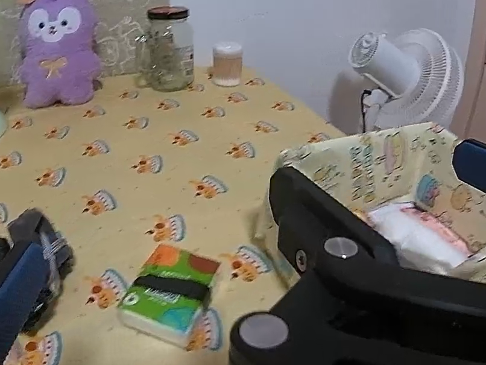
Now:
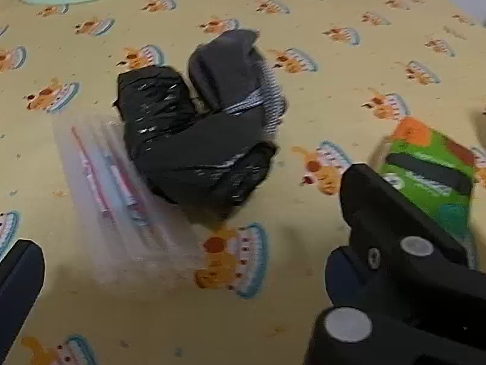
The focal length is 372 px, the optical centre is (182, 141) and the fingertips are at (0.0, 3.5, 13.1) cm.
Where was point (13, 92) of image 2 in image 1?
out of view
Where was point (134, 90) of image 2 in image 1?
out of view
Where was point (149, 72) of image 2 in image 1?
out of view
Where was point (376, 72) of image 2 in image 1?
[166, 198]
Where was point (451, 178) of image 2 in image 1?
[184, 287]
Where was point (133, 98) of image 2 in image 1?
out of view
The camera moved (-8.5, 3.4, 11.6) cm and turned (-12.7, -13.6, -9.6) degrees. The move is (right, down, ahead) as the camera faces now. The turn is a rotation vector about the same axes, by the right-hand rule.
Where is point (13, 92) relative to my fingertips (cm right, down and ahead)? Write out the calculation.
Same point in image 1: out of view, so can't triangulate
Depth by eye: about 25.3 cm
Right of the camera: about -12.5 cm
Down from the camera: about -3.6 cm
Offset = (right, down, depth) - fingertips = (-12.5, -3.6, 25.3) - (0.0, 3.5, 13.1) = (-12.5, -7.1, 12.2) cm
Is that point where the fingertips would close? no
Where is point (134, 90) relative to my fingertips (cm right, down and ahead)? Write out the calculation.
Same point in image 1: out of view, so can't triangulate
Depth by eye: about 18.6 cm
Right of the camera = (x - centre x) * depth / focal length = (134 - 182) * 18.6 / 372 = -2.4 cm
Down from the camera = (y - centre y) * depth / focal length = (90 - 141) * 18.6 / 372 = -2.6 cm
Offset = (right, down, depth) - fingertips = (-2.4, -2.6, 18.6) - (0.0, 3.5, 13.1) = (-2.4, -6.1, 5.5) cm
Is that point where the fingertips would close? no
